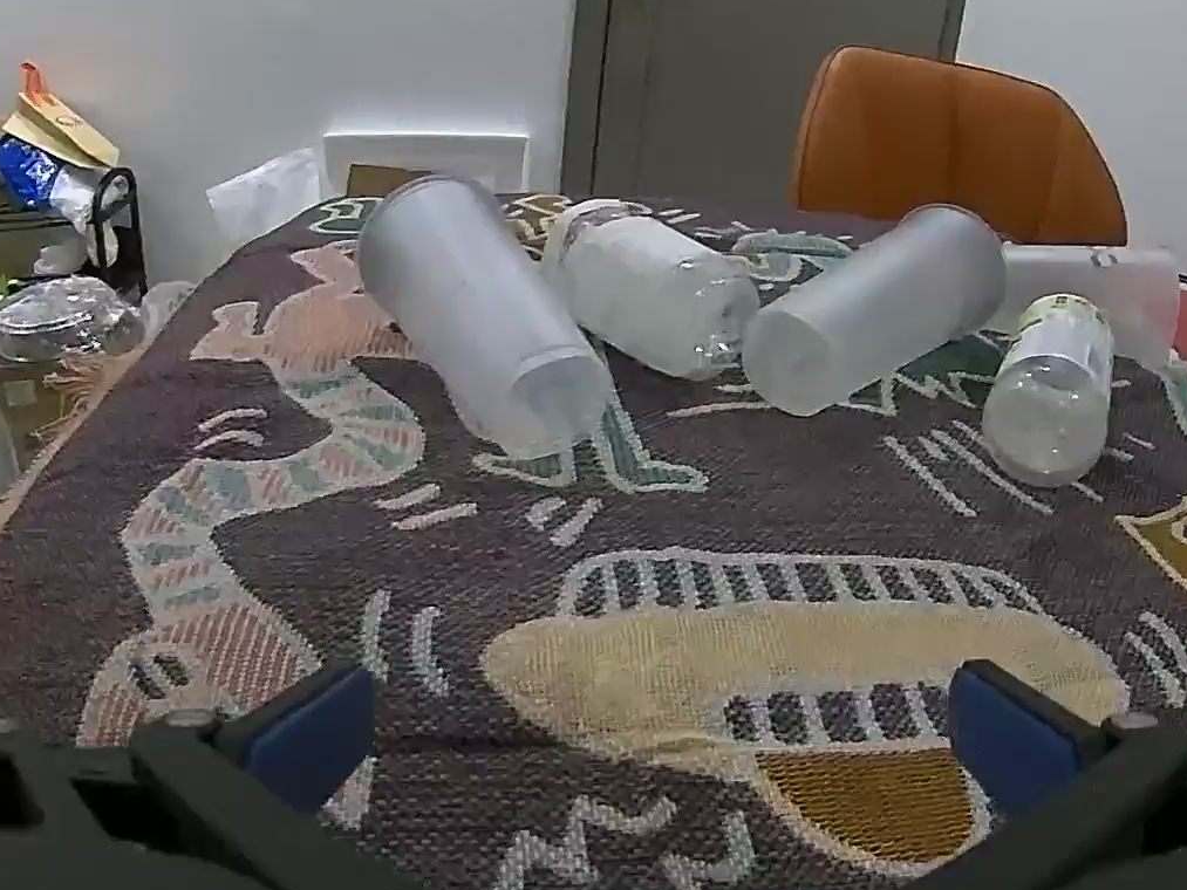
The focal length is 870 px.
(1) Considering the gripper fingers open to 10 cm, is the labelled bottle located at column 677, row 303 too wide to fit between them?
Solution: no
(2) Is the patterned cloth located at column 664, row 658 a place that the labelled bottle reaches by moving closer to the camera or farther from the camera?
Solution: closer
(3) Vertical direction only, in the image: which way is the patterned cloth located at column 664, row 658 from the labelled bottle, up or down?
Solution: down
